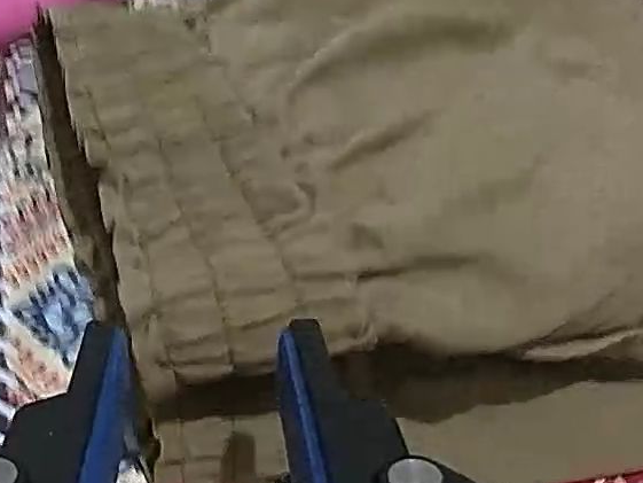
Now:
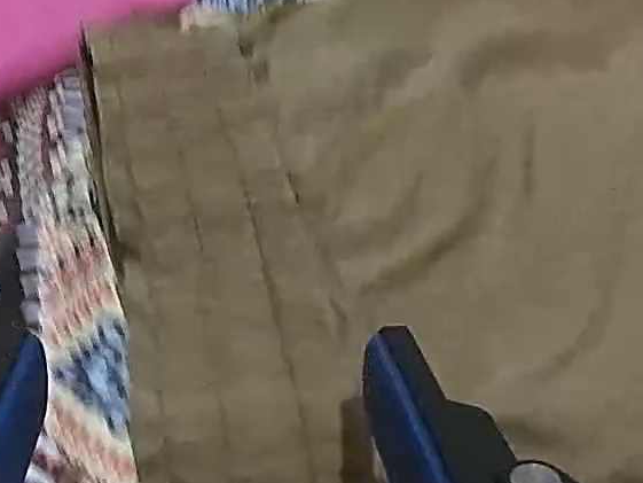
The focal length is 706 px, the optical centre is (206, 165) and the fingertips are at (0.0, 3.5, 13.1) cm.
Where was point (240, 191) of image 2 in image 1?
[196, 154]
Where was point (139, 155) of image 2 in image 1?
[108, 117]
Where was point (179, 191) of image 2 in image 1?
[147, 150]
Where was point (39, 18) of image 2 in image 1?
out of view
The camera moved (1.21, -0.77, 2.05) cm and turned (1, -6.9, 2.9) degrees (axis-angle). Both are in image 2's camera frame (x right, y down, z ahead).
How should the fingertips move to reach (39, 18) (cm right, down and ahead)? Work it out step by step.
Same point in image 1: out of view, so can't triangulate
Depth ≈ 31.0 cm
Right of the camera ≈ -7.6 cm
Down from the camera ≈ -6.6 cm
Offset = (right, down, depth) − fingertips = (-7.6, -6.6, 31.0) − (0.0, 3.5, 13.1) = (-7.6, -10.1, 17.9) cm
If I closed now, would that point be between the fingertips? no
